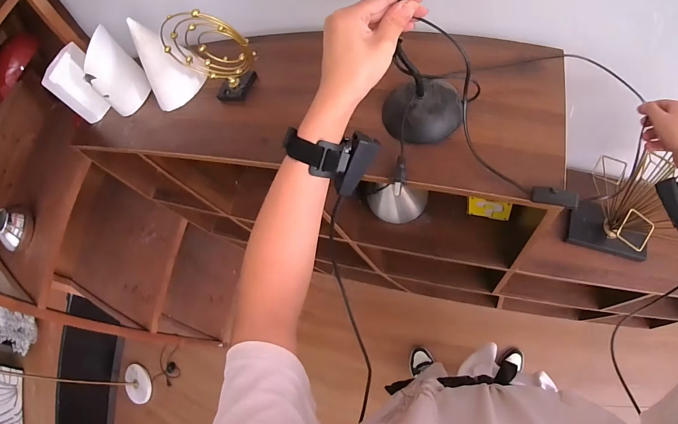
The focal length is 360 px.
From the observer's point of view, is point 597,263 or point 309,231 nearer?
point 309,231

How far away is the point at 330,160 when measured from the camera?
1.168 ft

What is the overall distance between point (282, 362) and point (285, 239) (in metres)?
0.12

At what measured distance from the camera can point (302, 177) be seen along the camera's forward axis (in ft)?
1.15

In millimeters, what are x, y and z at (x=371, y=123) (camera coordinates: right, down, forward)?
(42, -123, 487)

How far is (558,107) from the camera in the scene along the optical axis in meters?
0.43

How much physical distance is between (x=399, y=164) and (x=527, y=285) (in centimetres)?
95.3

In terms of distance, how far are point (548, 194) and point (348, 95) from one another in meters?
0.26

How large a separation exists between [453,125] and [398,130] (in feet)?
0.24

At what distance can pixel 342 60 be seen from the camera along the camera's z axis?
31.8 cm

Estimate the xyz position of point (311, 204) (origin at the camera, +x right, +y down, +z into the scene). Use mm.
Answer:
(-28, -8, 362)

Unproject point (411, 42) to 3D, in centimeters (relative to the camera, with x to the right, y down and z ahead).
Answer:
(11.5, -29.5, 56.8)

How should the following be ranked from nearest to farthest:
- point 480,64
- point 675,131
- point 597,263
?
point 675,131 < point 480,64 < point 597,263

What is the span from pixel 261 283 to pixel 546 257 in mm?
637

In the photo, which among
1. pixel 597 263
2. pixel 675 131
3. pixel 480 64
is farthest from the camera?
pixel 597 263

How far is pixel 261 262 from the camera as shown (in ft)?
1.12

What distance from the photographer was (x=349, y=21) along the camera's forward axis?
311 millimetres

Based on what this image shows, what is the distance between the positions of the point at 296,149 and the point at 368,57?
0.11 metres

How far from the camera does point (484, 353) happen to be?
541 millimetres

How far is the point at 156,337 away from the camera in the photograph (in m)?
1.86

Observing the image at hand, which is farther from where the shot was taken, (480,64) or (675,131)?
(480,64)

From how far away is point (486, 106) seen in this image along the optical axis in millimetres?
457
